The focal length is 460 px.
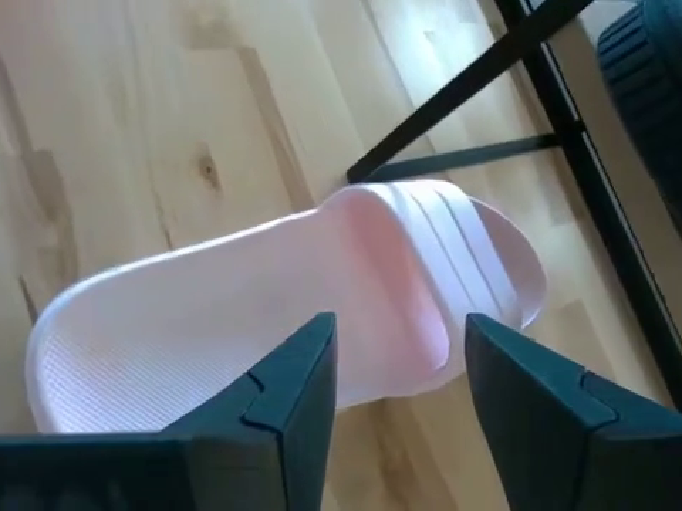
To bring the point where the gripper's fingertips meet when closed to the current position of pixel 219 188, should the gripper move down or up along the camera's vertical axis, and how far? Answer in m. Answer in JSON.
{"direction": "up", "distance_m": 0.051}

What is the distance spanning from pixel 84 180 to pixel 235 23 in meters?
0.124

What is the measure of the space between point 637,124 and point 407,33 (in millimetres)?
246

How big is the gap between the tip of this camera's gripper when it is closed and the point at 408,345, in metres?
0.095

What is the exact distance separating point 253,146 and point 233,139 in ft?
0.034

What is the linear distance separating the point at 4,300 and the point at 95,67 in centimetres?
11.2

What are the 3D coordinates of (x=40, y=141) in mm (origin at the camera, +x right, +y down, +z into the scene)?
(-125, -48, 200)

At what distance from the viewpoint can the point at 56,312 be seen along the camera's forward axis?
15.8 cm

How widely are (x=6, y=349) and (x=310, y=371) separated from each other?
15.4cm

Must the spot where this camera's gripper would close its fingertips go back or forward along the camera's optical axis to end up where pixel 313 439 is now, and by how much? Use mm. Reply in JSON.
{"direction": "back", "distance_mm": 34}

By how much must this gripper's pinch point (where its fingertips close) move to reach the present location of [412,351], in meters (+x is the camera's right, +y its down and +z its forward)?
(0.014, 0.023, 0.091)

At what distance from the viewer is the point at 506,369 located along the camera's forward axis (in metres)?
0.083

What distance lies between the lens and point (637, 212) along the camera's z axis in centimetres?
13.0

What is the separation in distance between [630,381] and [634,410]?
315 millimetres

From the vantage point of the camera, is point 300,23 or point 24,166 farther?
point 300,23

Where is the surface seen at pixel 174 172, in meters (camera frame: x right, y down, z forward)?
(-0.077, -0.039, 0.221)

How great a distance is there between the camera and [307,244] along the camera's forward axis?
8.11 inches

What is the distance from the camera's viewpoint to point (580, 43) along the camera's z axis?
0.429 ft

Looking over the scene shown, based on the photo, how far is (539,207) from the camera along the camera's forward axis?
1.078 ft

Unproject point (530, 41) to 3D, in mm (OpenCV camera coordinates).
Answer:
(63, -71, 148)

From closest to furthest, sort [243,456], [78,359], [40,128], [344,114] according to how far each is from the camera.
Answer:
1. [243,456]
2. [78,359]
3. [40,128]
4. [344,114]

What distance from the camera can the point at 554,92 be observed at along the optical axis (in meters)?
0.359

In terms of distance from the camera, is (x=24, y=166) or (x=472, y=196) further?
(x=472, y=196)

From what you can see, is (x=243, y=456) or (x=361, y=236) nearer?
(x=243, y=456)

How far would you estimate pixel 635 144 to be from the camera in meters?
0.111

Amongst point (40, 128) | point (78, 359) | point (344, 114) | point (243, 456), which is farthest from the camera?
point (344, 114)

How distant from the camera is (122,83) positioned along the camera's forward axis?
223mm
